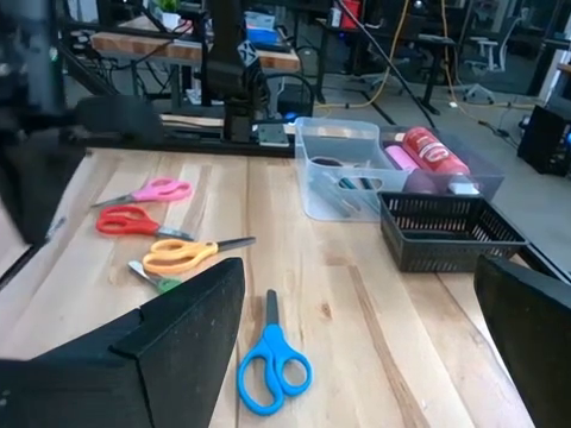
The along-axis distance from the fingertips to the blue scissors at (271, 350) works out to 16.0 cm.
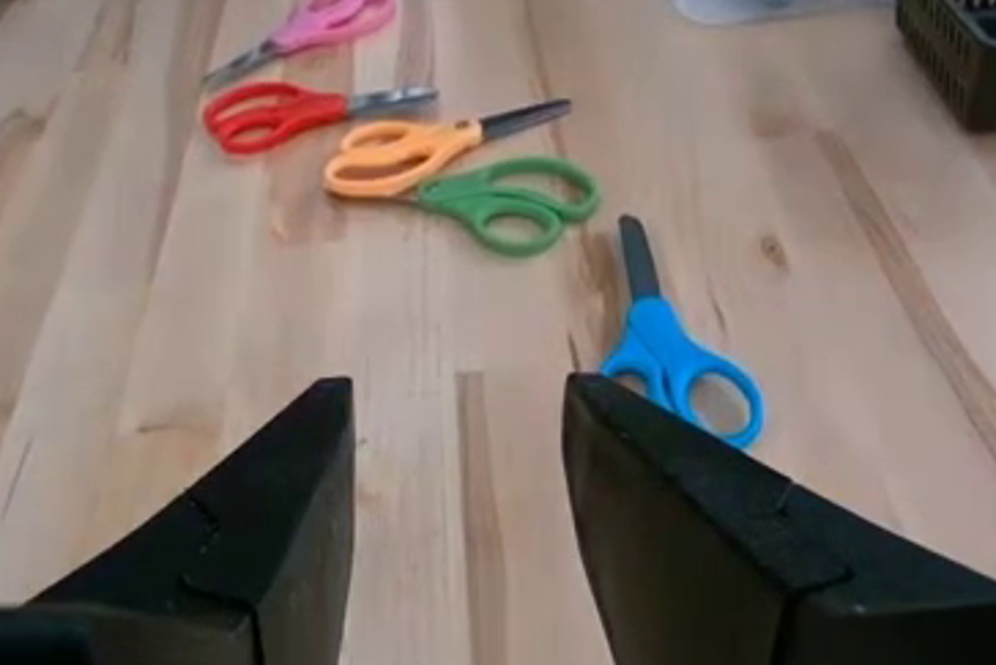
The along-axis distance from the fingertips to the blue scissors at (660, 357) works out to 19.1 cm.
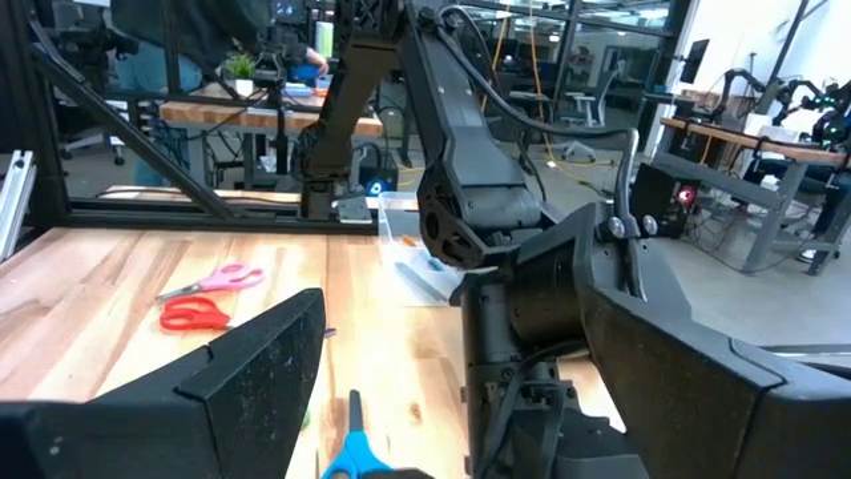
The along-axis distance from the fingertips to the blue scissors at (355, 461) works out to 14.0 cm.
